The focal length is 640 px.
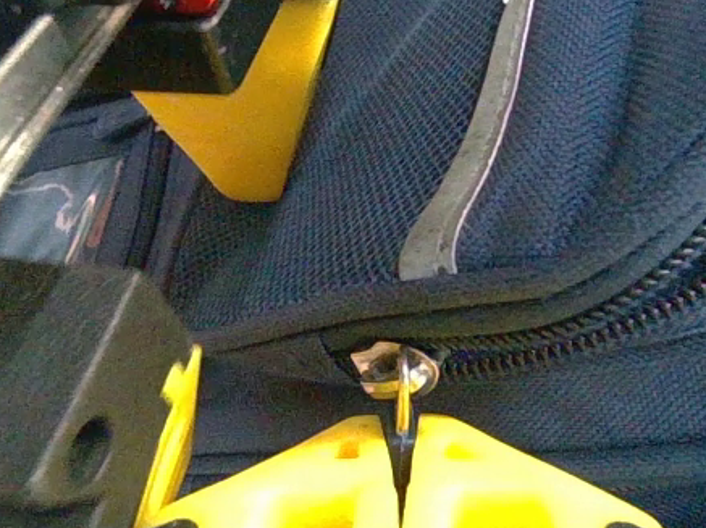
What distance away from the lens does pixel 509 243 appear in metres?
0.092

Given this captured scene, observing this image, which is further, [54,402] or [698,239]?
[698,239]

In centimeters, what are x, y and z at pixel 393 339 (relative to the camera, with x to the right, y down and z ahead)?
(0.6, 1.2, 10.0)

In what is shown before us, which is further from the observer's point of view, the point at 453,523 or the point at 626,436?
the point at 626,436

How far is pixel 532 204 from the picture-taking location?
9.4cm

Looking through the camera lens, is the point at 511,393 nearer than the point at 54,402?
No

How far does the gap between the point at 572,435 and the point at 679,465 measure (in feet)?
0.060

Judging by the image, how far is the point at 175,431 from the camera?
67 mm

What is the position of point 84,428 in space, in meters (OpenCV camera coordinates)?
(-0.023, 0.014, 0.056)

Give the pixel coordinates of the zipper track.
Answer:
(645, 296)

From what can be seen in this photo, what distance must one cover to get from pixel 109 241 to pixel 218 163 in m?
0.094

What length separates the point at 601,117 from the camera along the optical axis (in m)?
0.097

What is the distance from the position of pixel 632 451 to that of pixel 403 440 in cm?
5.3

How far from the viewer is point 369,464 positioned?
7.8cm

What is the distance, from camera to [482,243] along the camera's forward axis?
3.69 inches

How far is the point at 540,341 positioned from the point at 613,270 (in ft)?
0.051

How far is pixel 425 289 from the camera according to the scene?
0.305ft

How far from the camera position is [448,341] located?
3.90 inches
